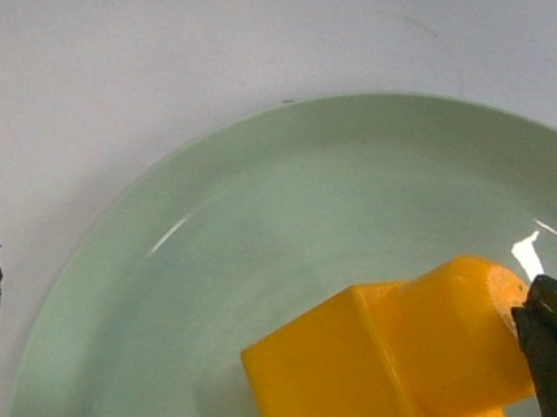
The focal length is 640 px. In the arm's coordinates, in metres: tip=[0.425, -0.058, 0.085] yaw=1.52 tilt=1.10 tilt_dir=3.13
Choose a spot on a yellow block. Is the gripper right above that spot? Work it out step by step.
Yellow block: pixel (405, 414)
Going straight down, the gripper lands at: (255, 381)
Offset right in the image ≈ 0.027 m
Offset up in the image ≈ -0.013 m
Image right, in the arm's axes = (cos(yaw), sin(yaw)) = (cos(1.52), sin(1.52)) = (0.051, 0.999)
Image up, in the arm's axes = (-sin(yaw), cos(yaw)) = (-0.999, 0.051)
Move = offset right × image right + offset up × image up = 0.027 × (0.051, 0.999) + (-0.013) × (-0.999, 0.051) = (0.014, 0.026) m
New position = tip + move = (0.425, -0.058) + (0.014, 0.026) = (0.439, -0.032) m
Length of the move = √(0.014² + 0.026²) = 0.030 m
Lined up (within 0.02 m)? 0.030 ≥ 0.02, so no
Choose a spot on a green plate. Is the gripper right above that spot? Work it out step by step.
Green plate: pixel (150, 403)
Going straight down, the gripper lands at: (255, 381)
Offset right in the image ≈ -0.026 m
Offset up in the image ≈ 0.000 m
Image right, in the arm's axes = (cos(yaw), sin(yaw)) = (cos(1.52), sin(1.52)) = (0.051, 0.999)
Image up, in the arm's axes = (-sin(yaw), cos(yaw)) = (-0.999, 0.051)
Move = offset right × image right + offset up × image up = -0.026 × (0.051, 0.999) + 0.000 × (-0.999, 0.051) = (-0.001, -0.026) m
New position = tip + move = (0.425, -0.058) + (-0.001, -0.026) = (0.424, -0.084) m
Length of the move = √((-0.001)² + (-0.026)²) = 0.026 m
Lined up (within 0.02 m)? 0.026 ≥ 0.02, so no
